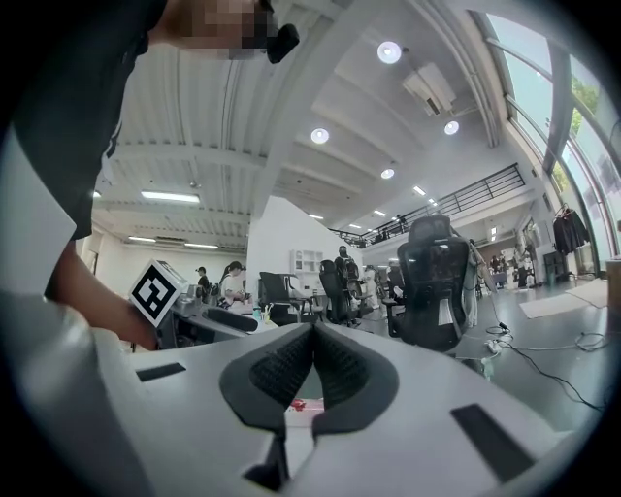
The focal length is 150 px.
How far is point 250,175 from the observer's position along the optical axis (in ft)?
7.390

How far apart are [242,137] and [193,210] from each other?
249.8 cm

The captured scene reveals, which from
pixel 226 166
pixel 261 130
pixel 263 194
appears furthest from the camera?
pixel 263 194

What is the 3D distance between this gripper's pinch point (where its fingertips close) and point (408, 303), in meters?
1.021

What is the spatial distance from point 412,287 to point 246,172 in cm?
271.0

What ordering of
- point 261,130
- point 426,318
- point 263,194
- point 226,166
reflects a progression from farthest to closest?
point 263,194, point 226,166, point 261,130, point 426,318

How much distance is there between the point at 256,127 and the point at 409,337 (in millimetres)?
2598

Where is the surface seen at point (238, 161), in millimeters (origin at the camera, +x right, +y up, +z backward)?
(-1075, 1262, -1778)

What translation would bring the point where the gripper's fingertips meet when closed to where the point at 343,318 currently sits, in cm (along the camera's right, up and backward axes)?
(39.5, -85.9, -172.1)

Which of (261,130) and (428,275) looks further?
(261,130)

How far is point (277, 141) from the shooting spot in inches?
60.36

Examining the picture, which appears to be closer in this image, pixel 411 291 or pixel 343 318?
pixel 411 291

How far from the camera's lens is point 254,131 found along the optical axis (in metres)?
1.502

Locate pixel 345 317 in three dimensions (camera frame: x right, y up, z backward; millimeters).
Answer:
(424, -893, -1814)

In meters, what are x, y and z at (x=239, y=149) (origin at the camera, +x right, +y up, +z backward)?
(-1.062, 1.430, -1.730)

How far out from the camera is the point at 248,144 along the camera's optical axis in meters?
1.675

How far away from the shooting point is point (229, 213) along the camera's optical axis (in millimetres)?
3354

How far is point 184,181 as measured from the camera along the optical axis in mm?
2064

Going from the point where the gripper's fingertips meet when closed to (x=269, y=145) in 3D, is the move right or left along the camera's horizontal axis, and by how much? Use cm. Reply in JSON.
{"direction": "left", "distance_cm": 60.5}

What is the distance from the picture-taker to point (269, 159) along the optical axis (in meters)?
1.785

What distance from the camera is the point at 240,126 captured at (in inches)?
54.98

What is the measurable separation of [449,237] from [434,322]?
1.782ft

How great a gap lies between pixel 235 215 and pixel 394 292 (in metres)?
4.105

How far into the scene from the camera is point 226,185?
2.422m

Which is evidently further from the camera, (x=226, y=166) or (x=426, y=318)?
(x=226, y=166)

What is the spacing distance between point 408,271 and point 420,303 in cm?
23.5

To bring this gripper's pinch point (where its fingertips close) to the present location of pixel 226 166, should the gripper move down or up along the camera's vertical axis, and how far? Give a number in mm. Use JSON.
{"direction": "up", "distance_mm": 1407}
